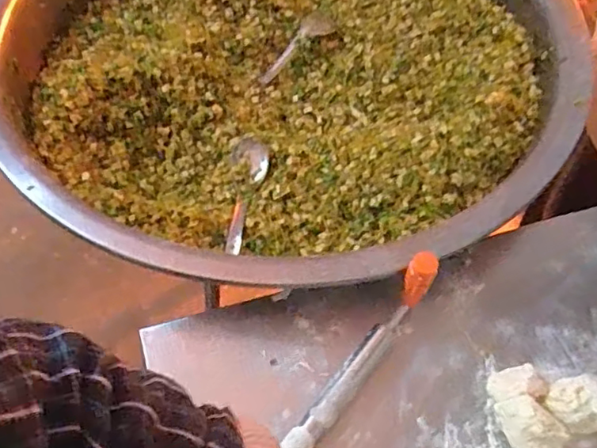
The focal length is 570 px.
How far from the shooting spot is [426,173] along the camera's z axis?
656 mm

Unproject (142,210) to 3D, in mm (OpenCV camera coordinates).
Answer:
(-173, -14, 632)

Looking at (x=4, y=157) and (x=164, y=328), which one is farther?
(x=4, y=157)

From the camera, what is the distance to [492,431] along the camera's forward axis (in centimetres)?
51.9

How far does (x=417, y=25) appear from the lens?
838mm

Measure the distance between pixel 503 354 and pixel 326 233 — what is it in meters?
0.231

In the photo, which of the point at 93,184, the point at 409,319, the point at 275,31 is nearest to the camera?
the point at 409,319

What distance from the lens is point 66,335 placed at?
320mm

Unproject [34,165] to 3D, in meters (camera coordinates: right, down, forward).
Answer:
(-0.290, -0.065, 0.625)

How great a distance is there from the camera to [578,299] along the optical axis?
59.7 centimetres

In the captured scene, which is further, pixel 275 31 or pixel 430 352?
pixel 275 31

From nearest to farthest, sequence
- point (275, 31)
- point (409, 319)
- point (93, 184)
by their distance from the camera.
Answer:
point (409, 319), point (93, 184), point (275, 31)

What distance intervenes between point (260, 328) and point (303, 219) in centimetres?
17.1

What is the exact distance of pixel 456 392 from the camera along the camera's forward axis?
534 mm

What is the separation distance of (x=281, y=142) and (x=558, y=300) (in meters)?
0.369

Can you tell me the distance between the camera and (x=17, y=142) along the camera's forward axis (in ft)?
2.104

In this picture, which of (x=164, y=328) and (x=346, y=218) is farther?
(x=346, y=218)

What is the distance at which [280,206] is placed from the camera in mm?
697

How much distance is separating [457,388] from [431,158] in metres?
0.259

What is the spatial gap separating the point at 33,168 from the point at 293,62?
0.385m

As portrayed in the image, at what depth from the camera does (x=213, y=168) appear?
0.736 metres

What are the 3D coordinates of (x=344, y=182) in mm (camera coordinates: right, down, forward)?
(54, -48, 680)

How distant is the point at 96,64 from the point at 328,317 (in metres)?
0.442
